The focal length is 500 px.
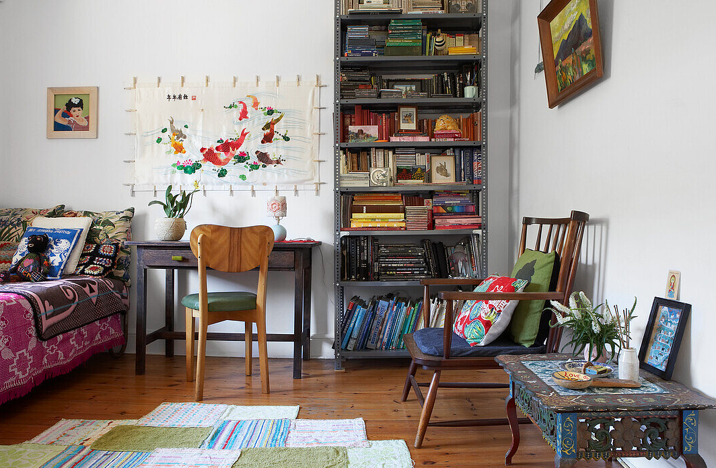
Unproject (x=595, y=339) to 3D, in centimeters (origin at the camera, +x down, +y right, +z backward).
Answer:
(35, 78, -163)

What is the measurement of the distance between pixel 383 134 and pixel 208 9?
1.54 meters

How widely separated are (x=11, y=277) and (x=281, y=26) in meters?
2.35

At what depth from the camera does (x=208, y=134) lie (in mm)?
3528

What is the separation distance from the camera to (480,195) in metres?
3.17

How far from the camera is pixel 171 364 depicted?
3279 millimetres

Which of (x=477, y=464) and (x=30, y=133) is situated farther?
(x=30, y=133)

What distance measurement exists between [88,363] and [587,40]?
3434mm

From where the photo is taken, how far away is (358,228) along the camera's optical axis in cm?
316

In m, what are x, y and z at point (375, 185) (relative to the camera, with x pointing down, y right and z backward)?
(-0.31, 0.11, -3.20)

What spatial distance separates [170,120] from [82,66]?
76 centimetres

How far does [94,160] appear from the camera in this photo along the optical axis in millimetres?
3596

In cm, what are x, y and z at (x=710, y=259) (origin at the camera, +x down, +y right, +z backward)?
(7, 104, -147)

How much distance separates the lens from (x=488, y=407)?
250 centimetres

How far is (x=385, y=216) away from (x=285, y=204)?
667mm

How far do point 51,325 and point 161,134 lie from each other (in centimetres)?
153

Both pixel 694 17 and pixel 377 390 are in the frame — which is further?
pixel 377 390

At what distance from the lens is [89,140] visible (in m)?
3.60

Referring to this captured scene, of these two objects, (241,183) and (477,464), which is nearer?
(477,464)

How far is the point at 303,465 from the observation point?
1.85 m

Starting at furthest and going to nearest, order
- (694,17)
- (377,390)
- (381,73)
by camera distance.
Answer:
(381,73)
(377,390)
(694,17)

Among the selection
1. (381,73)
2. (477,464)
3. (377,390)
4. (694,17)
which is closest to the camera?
(694,17)

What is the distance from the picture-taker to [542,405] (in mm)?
1460
